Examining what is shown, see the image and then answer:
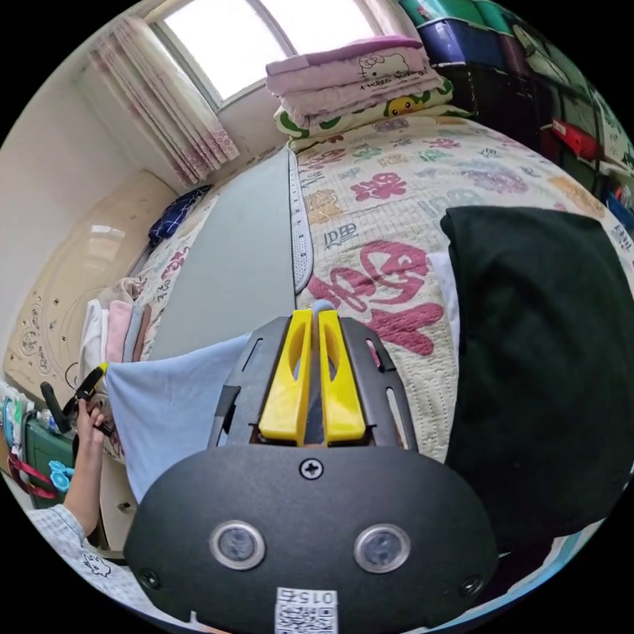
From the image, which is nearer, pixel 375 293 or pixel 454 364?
pixel 454 364

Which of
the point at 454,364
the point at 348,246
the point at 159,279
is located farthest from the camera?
the point at 159,279

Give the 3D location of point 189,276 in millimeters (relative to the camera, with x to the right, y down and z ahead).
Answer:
(-410, -130, 559)

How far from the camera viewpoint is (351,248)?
358 millimetres

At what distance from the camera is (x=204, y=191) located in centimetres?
137.0

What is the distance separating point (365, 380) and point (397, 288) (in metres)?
0.24

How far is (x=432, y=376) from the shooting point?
0.21 m

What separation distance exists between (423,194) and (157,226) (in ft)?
5.59

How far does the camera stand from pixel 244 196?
761 millimetres

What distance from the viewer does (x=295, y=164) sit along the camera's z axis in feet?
2.48

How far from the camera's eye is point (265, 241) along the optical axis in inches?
18.20

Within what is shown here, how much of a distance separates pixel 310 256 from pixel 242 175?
1.19m

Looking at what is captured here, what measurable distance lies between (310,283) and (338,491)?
0.33 meters

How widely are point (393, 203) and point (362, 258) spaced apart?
17.3 cm

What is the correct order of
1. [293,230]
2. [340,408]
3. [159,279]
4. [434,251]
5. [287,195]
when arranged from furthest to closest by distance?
[159,279]
[287,195]
[293,230]
[434,251]
[340,408]

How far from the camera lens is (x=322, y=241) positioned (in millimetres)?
406

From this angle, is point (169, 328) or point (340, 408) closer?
point (340, 408)

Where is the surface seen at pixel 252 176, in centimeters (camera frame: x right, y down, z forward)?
(-36.5, -79.6, 94.1)

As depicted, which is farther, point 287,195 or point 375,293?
point 287,195

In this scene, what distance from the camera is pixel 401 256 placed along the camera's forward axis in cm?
30.7

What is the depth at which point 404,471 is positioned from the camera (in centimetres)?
4.2

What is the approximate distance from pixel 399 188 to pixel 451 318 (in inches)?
14.08

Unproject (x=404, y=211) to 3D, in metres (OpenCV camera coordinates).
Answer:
(0.179, -0.212, 0.352)
